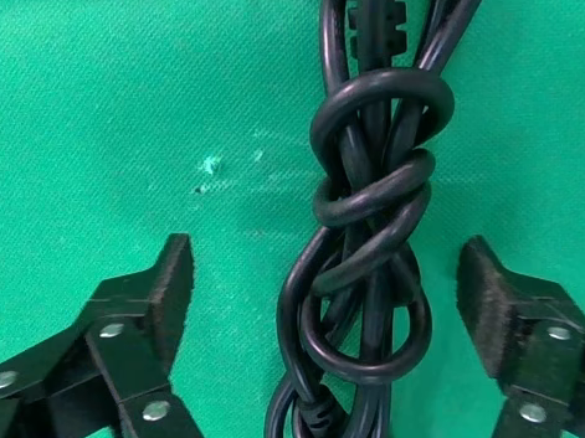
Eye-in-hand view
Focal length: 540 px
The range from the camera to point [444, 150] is 17.0 centimeters.
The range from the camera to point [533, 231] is 17.3 centimeters.
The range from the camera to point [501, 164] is 16.9 centimeters.
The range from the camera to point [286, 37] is 16.7 centimeters.
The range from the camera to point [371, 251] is 13.5 centimeters.
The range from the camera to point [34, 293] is 19.9 centimeters.
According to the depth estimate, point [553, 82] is 16.2 centimeters from the camera.
